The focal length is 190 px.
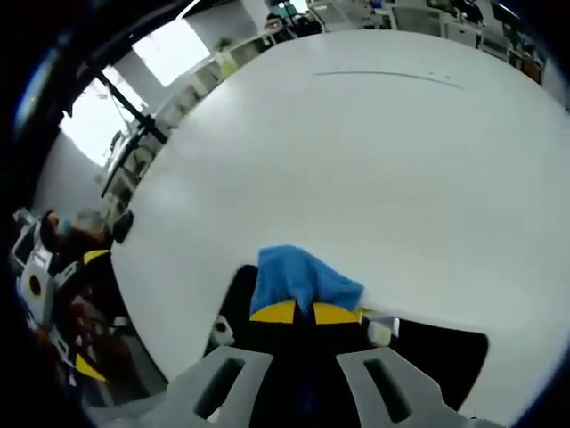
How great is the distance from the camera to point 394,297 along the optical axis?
11.5 cm

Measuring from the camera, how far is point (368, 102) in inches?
8.53

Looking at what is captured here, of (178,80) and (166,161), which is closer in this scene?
(166,161)

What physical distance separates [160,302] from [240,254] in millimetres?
156

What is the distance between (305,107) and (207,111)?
363mm

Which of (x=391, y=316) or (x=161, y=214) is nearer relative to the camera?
(x=391, y=316)

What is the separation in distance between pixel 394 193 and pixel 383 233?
0.127 ft

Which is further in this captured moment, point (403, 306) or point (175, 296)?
point (175, 296)

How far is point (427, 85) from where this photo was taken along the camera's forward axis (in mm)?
198

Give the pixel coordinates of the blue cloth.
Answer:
(298, 278)

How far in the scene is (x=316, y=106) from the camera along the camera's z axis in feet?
0.812

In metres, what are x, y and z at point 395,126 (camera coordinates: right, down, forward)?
(0.121, -0.109, 0.181)

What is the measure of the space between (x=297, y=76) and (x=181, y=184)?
0.337 meters

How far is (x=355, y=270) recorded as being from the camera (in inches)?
5.30

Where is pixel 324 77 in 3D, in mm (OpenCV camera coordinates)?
(60, -280, 294)

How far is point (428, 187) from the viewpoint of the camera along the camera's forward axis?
13.8cm

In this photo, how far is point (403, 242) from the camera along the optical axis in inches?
5.09

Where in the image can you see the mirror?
(445, 352)

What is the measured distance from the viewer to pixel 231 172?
24.3 centimetres
